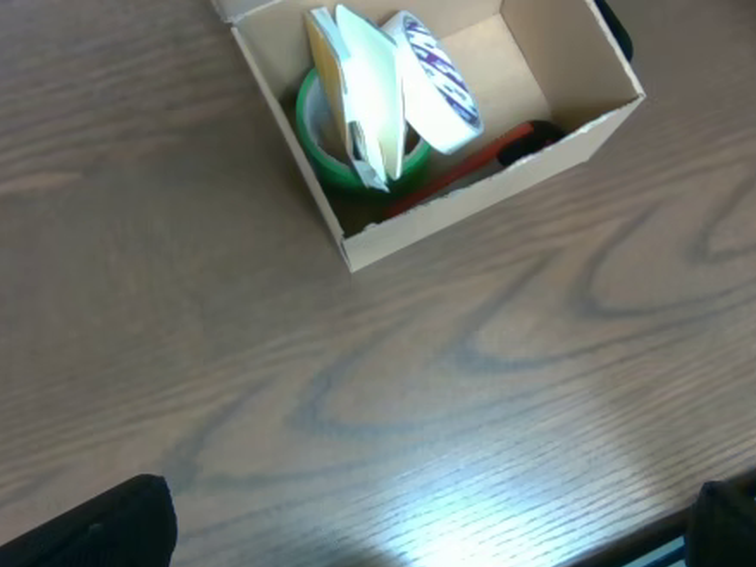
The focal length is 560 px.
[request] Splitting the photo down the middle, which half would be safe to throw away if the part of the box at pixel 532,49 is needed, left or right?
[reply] left
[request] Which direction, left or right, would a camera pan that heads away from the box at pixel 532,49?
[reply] left
